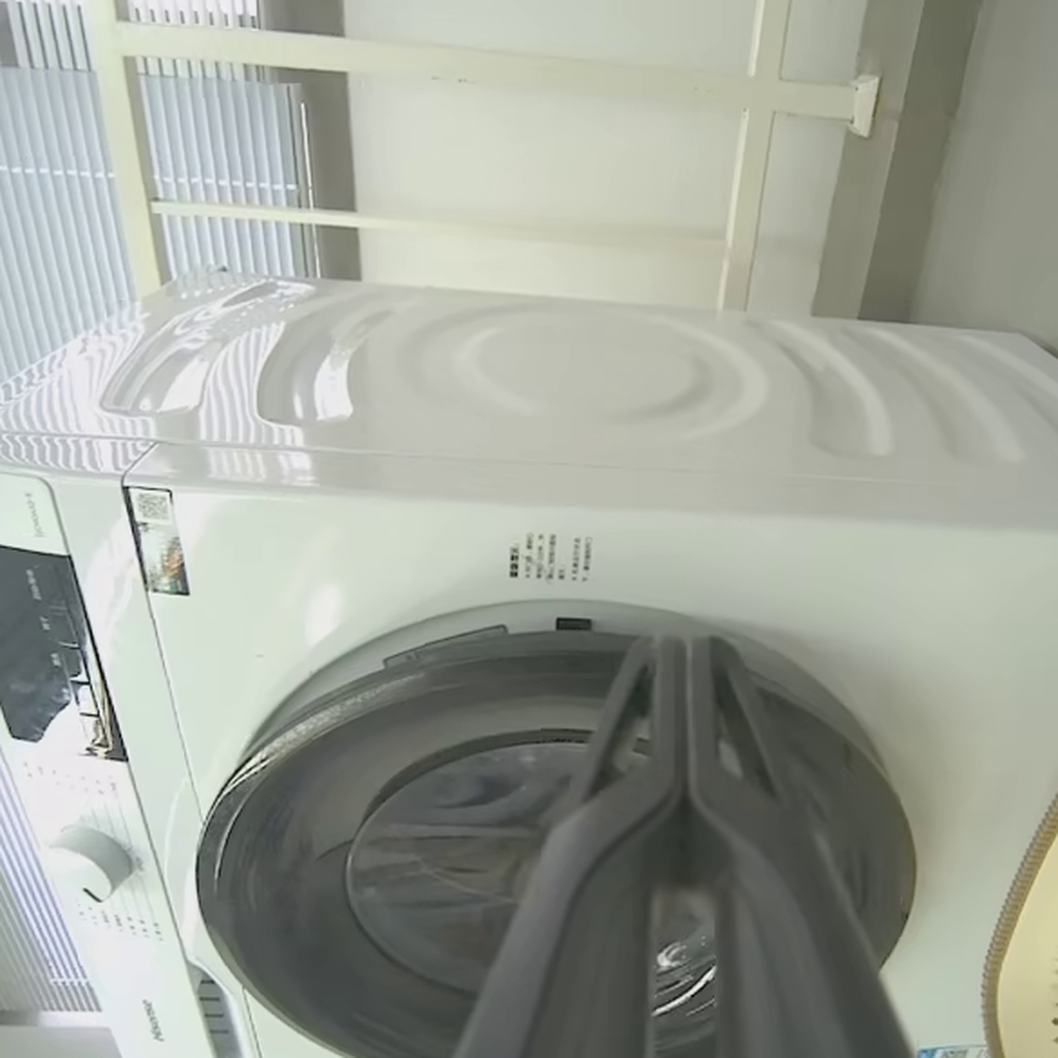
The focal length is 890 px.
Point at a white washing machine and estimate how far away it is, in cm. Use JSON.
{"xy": [331, 514], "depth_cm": 47.1}
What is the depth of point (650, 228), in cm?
124.2
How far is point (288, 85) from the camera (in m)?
1.157
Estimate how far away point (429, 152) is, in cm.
118.2
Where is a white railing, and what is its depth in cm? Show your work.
Location: (756, 94)
Endpoints: (98, 87), (878, 87)
Size in pixels = 878 - 98 = 780 px
Physical size ≈ 94.4 cm
Distance = focal length * physical size / size in pixels = 890 * 94.4 / 780 = 107.7 cm
